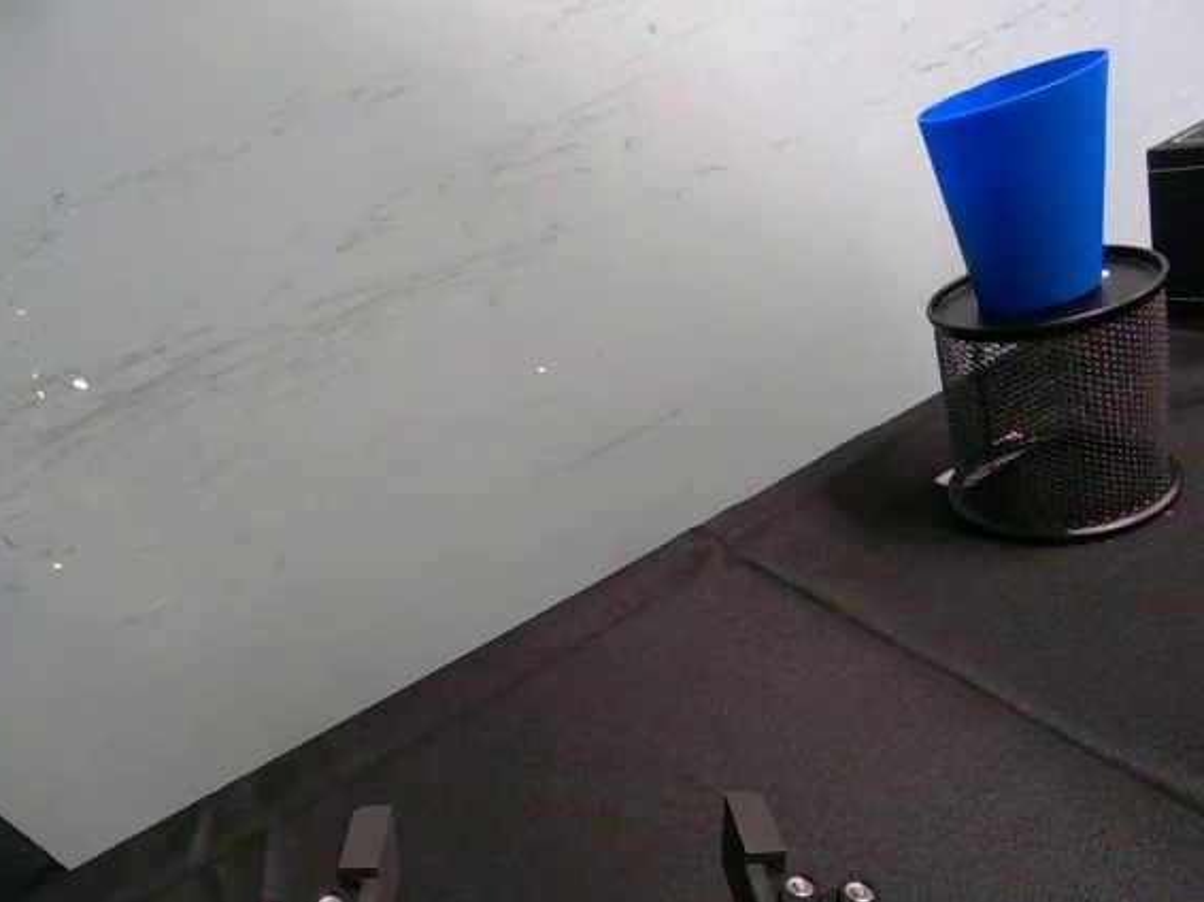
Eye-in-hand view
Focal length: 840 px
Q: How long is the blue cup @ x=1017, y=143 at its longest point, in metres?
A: 0.095
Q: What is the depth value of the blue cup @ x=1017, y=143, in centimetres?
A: 29.6
